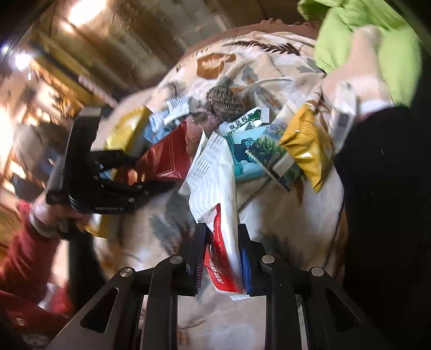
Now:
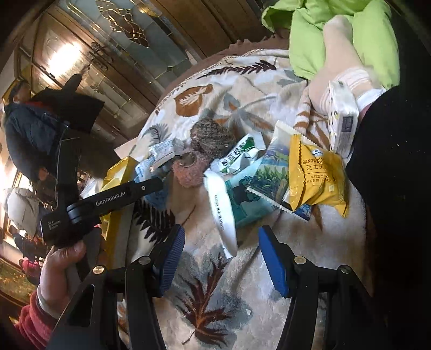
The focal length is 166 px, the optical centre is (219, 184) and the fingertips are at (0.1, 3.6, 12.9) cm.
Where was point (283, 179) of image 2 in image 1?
[277, 152]
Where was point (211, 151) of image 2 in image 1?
[222, 114]
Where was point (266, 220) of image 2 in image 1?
[255, 182]
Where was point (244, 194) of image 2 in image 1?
[243, 155]
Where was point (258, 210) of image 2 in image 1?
[252, 172]
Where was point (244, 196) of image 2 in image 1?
[244, 155]
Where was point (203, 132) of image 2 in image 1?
[218, 97]
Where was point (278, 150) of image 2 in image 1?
[280, 127]
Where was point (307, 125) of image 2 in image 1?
[312, 112]
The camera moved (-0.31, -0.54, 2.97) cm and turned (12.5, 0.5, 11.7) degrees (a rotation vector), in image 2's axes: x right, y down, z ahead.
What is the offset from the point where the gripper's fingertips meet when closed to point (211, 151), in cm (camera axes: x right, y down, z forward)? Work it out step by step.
Same point in image 1: (222, 114)
Lens distortion: small
Corrected for the turn = (222, 114) rotated by (-12.5, -0.5, -11.7) degrees = (211, 154)
Shift in y = 154 - 151 = 3 px, too small to triangulate
Depth by eye ~ 21.2 cm
Right of the camera = (x - centre x) * depth / focal length = (211 - 219) * 21.2 / 166 = -1.0 cm
Down from the camera = (y - centre y) * depth / focal length = (151 - 184) * 21.2 / 166 = -4.2 cm
Offset = (right, down, depth) - fingertips = (-1.0, -4.2, 21.2) - (0.1, 3.6, 12.9) = (-1.1, -7.8, 8.3) cm
Would closing now pinch that exact spot? no
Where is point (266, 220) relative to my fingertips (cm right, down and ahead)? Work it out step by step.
Same point in image 1: (255, 182)
Lens distortion: small
Corrected for the turn = (255, 182) rotated by (-12.5, -0.5, -11.7) degrees = (257, 211)
Shift in x = 257 - 266 = -9 px, too small to triangulate
Depth by eye ~ 16.3 cm
Right of the camera ~ 4.8 cm
Down from the camera ~ 3.7 cm
Offset = (right, down, depth) - fingertips = (4.8, 3.7, 16.3) - (0.1, 3.6, 12.9) = (4.7, 0.1, 3.4) cm
Would closing now pinch that exact spot? no
